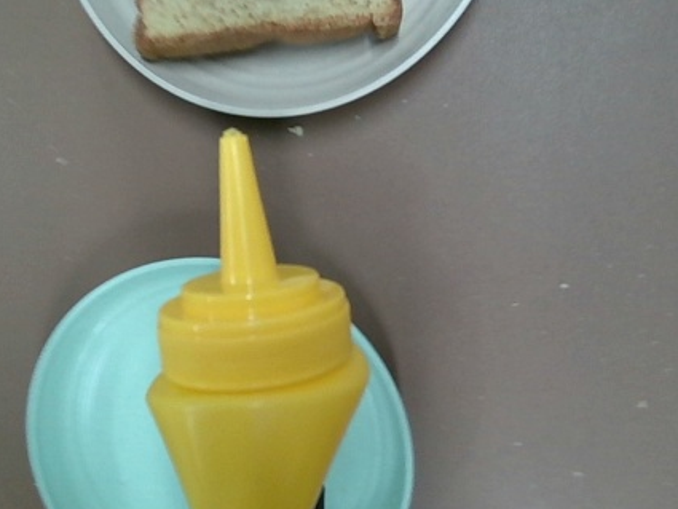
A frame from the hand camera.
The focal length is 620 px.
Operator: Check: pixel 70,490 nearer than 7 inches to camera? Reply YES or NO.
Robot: NO
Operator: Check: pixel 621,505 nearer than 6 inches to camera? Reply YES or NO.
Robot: NO
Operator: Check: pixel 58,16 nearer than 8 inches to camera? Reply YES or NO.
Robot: NO
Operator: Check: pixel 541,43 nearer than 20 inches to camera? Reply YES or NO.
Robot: YES
